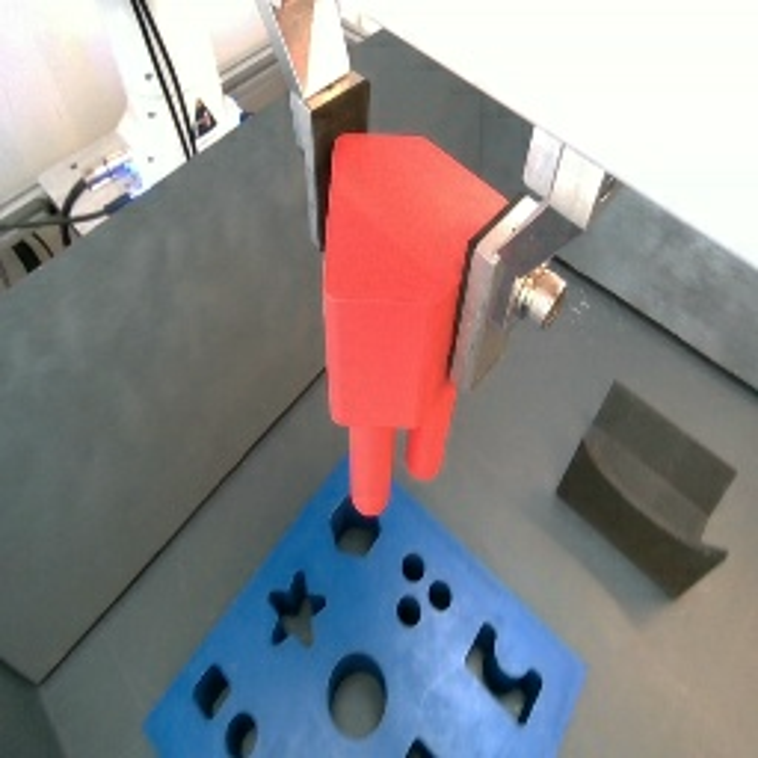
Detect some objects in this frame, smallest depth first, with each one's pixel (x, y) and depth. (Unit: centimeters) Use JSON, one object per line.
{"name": "blue shape sorting board", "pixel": [460, 667], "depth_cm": 33.8}
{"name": "black plastic block", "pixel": [638, 478], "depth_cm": 45.3}

